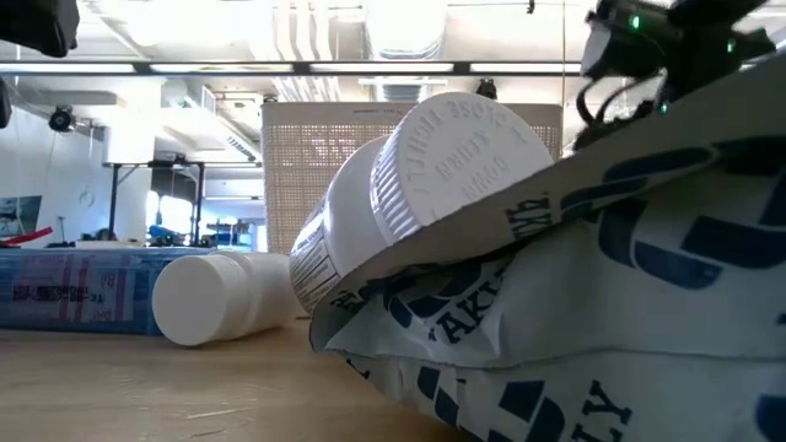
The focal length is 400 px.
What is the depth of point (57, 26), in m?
0.251
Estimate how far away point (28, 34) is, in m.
0.256
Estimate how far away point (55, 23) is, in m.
0.249
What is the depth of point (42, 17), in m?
0.245
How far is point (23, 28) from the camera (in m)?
0.252
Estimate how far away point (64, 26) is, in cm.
25.3
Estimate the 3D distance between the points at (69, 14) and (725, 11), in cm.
52.0
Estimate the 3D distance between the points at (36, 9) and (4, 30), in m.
0.035
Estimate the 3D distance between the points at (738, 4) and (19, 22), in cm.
54.9
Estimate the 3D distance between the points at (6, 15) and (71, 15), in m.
0.032
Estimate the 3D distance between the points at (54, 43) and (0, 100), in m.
0.061
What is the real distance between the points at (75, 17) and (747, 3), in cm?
52.9
